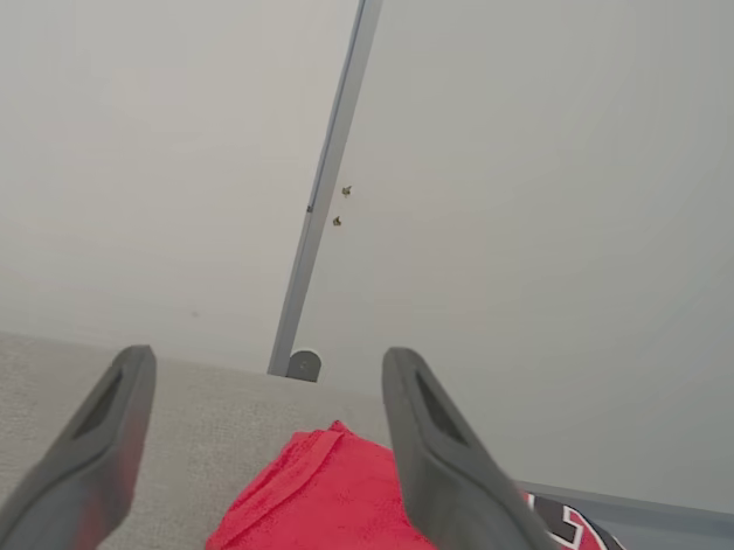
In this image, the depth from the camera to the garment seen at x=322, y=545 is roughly 0.27 m.
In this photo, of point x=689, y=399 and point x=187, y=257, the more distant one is point x=689, y=399.
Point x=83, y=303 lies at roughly 0.61 m from the camera.
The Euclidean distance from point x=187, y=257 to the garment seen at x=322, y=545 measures 0.41 m.
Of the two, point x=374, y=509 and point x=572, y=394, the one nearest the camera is point x=374, y=509.
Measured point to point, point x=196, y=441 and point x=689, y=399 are 0.77 m apart.
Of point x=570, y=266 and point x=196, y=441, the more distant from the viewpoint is point x=570, y=266.
